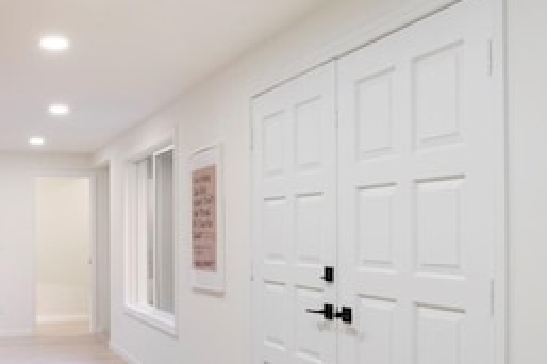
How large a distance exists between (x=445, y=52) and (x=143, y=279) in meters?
4.86

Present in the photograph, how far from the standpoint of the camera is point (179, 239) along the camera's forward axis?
16.4 feet

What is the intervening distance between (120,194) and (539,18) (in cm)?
549

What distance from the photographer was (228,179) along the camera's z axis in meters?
4.15

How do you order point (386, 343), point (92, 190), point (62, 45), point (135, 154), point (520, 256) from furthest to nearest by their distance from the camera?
point (92, 190) → point (135, 154) → point (62, 45) → point (386, 343) → point (520, 256)

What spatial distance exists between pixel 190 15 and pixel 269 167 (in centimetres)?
88

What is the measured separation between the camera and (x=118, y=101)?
17.1 feet

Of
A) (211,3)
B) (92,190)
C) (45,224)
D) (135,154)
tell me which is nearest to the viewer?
(211,3)

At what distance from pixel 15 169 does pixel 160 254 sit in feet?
10.6

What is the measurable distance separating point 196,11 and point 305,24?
1.73 ft

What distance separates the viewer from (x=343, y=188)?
2.93 meters

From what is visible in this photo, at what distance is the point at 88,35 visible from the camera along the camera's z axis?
354cm

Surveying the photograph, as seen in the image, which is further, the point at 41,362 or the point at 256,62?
the point at 41,362

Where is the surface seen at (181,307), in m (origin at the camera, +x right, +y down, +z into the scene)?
(-0.71, 0.96, 4.97)

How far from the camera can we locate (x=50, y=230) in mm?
10385

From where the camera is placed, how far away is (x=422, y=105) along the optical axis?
2495 mm

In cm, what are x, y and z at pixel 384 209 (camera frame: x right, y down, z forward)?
(43, 12, 267)

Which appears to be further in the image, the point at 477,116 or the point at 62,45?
the point at 62,45

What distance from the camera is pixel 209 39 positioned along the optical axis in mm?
3679

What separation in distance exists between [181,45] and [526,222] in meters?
2.33

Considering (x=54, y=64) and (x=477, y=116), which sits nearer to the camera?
(x=477, y=116)

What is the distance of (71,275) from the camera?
34.2 ft

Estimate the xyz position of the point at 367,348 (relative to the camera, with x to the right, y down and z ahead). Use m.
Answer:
(0.38, 0.69, 2.74)
